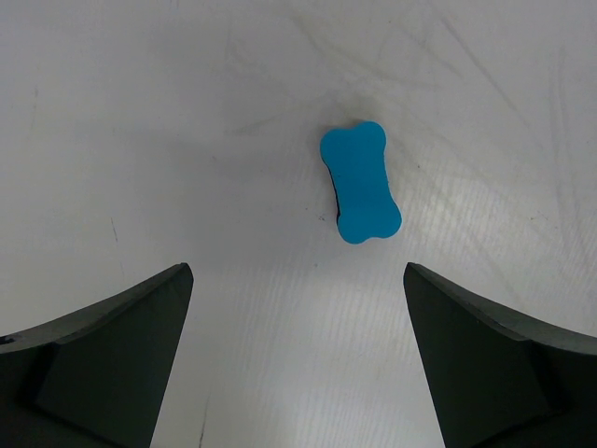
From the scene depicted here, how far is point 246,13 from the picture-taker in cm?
22.9

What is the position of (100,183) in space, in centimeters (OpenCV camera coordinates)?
(-14.3, -3.3, 25.9)

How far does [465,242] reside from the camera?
0.24 metres

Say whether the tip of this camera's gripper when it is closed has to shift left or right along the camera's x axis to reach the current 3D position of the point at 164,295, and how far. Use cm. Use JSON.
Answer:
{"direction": "left", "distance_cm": 4.4}

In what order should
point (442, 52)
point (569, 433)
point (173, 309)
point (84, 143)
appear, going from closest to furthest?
point (569, 433) < point (173, 309) < point (442, 52) < point (84, 143)

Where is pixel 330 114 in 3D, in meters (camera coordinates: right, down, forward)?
(0.019, -0.074, 0.236)

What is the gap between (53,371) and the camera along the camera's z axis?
0.07 m

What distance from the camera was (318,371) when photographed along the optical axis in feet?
0.89

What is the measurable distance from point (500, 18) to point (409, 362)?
0.758ft

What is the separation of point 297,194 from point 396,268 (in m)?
0.09

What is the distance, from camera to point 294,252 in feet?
0.84

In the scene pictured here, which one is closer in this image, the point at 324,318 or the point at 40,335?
the point at 40,335

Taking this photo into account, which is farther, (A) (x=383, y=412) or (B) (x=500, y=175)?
(A) (x=383, y=412)

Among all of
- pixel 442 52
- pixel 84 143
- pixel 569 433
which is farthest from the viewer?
pixel 84 143

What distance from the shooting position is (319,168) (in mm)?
243

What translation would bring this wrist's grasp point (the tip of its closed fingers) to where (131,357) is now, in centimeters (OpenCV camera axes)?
(-4.5, 1.7, -5.1)

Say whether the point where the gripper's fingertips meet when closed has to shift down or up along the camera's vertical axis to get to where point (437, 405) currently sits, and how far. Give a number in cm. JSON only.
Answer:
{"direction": "down", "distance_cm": 3.9}

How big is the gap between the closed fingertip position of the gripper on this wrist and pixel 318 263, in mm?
107

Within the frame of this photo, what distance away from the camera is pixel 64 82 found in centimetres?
24.7

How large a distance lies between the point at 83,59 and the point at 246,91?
0.11 meters

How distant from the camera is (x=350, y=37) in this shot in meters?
0.23

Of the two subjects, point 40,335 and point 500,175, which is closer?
point 40,335

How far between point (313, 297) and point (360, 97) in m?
0.14

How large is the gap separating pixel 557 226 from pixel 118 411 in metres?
0.26

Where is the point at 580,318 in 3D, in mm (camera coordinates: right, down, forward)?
(190, 60, 246)

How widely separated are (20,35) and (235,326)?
0.25 meters

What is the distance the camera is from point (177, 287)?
13.6 cm
